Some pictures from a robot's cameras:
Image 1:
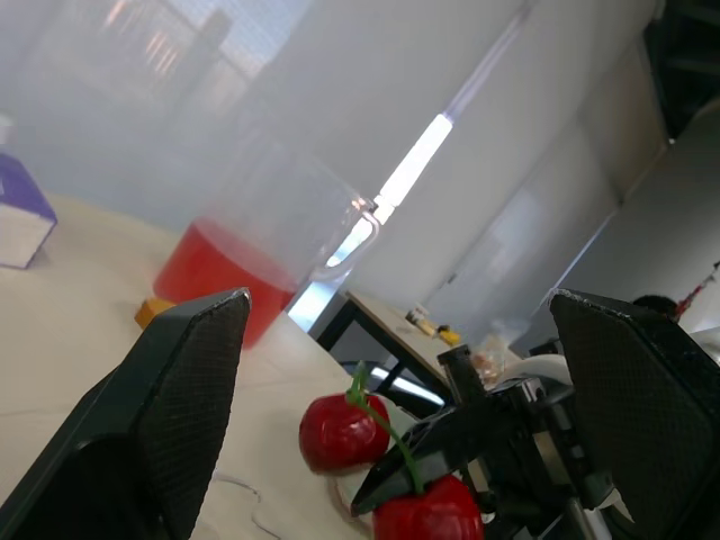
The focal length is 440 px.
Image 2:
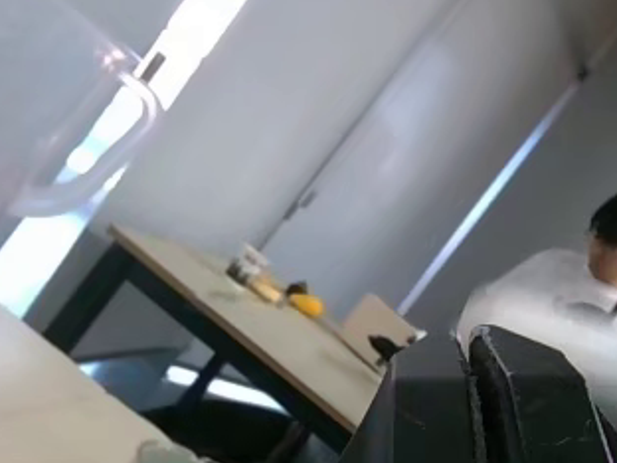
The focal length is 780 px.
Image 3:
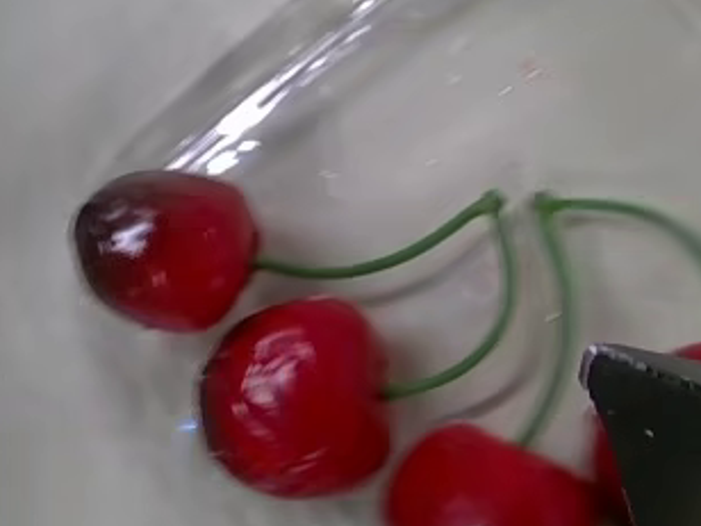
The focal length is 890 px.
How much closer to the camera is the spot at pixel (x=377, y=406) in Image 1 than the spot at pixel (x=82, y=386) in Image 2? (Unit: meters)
0.580

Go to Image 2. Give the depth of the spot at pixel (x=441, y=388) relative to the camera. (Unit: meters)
0.071

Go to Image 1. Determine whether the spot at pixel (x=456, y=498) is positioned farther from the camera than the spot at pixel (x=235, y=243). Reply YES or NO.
NO

